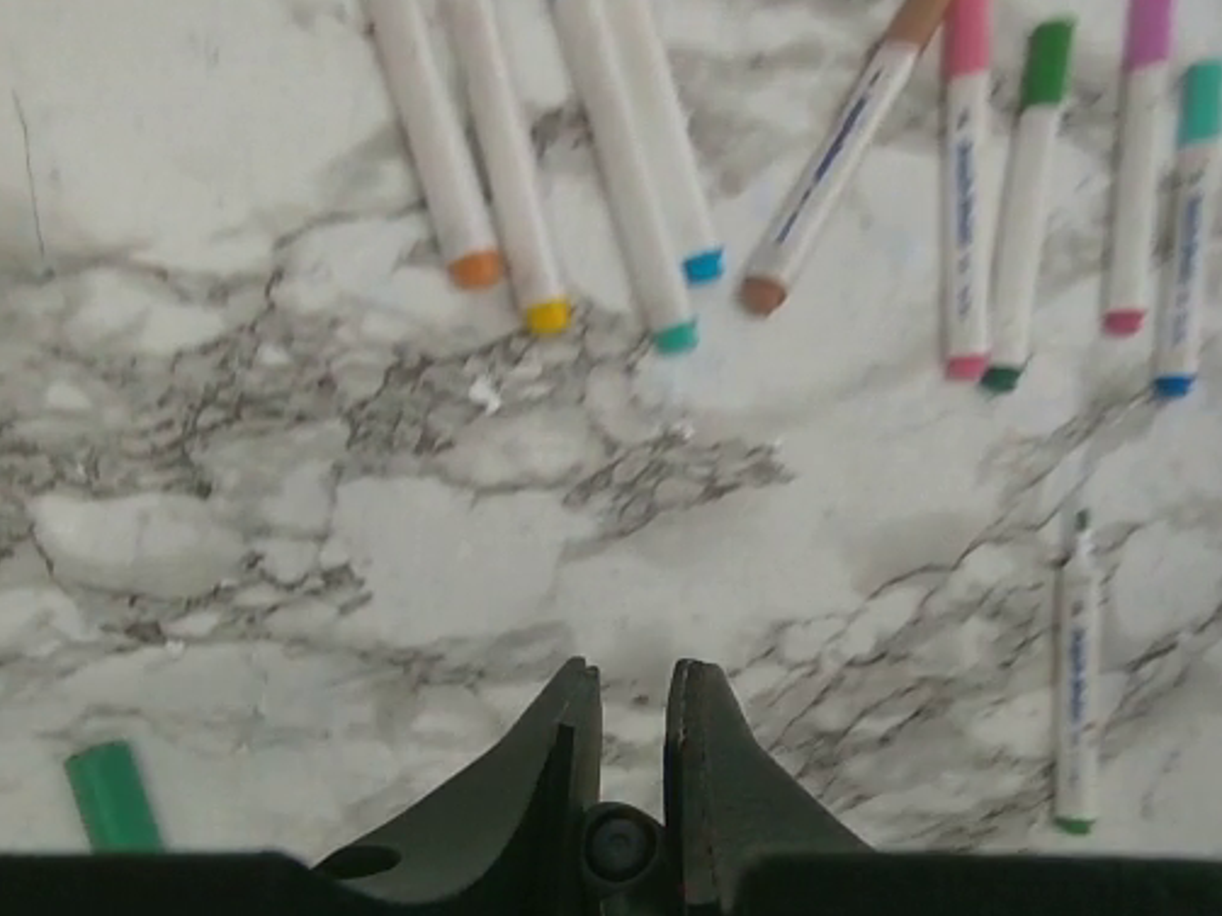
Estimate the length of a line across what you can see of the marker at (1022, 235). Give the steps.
Physical size ≈ 12.3 cm
Edge pixels: (1000, 392), (1053, 19)
Apparent size = √((1053 - 1000)² + (392 - 19)²) = 377 px
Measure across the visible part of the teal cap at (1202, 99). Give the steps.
Physical size ≈ 2.9 cm
Edge pixels: (1202, 61), (1202, 142)
Apparent size = 142 - 61 = 81 px
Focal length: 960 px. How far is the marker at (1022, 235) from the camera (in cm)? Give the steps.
Depth = focal length · physical size / apparent size = 960 · 12.3 / 377 = 31.3 cm
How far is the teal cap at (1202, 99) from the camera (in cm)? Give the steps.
Depth = focal length · physical size / apparent size = 960 · 2.9 / 81 = 34.4 cm
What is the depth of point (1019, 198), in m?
0.305
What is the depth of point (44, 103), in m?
0.192
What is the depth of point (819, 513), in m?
0.283
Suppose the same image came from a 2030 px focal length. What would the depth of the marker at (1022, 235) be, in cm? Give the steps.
Depth = focal length · physical size / apparent size = 2030 · 12.3 / 377 = 66.2 cm
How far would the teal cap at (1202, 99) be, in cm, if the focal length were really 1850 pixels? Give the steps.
Depth = focal length · physical size / apparent size = 1850 · 2.9 / 81 = 66.2 cm
